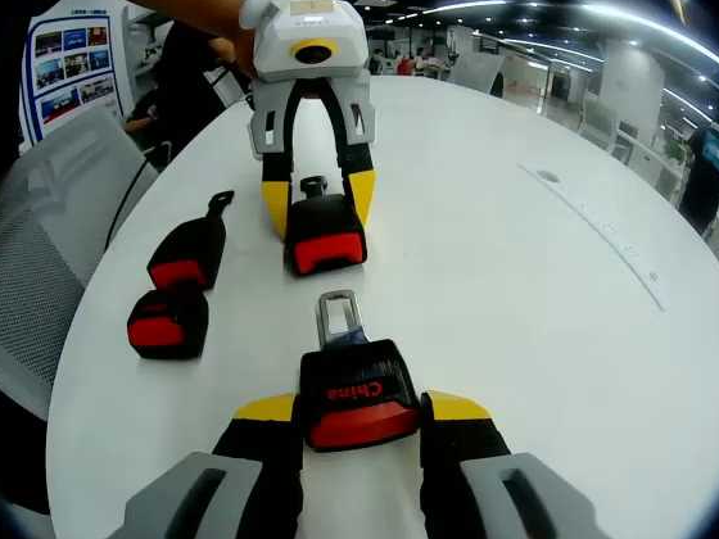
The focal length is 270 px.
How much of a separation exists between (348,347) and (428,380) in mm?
45

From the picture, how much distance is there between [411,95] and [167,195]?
2.554 ft

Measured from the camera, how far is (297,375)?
132mm

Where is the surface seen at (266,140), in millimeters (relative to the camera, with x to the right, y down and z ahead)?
(-69, -98, 181)

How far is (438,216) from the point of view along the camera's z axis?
232 millimetres

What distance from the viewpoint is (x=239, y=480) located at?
0.047m

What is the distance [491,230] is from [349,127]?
0.145 metres

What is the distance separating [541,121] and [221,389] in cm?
106.1

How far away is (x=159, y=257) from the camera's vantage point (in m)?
0.155

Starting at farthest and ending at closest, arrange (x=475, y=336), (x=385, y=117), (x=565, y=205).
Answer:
(x=385, y=117)
(x=565, y=205)
(x=475, y=336)

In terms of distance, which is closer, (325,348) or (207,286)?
(325,348)

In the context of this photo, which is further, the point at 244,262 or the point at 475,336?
the point at 244,262

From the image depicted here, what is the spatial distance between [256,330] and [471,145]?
41.3 centimetres

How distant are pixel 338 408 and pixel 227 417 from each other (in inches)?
2.53

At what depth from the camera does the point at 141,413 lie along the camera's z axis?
0.106m

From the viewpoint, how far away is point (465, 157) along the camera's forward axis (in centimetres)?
34.4

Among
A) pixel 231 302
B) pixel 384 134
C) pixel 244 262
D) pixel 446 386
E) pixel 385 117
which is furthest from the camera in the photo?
pixel 385 117

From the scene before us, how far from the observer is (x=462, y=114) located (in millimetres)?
566

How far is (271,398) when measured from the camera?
3.76 inches

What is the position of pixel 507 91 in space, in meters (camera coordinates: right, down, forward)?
(2.657, -3.189, 3.557)

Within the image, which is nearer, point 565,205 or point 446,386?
point 446,386

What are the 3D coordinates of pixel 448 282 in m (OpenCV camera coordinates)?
(0.060, 0.009, 0.176)

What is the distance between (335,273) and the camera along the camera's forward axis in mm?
185
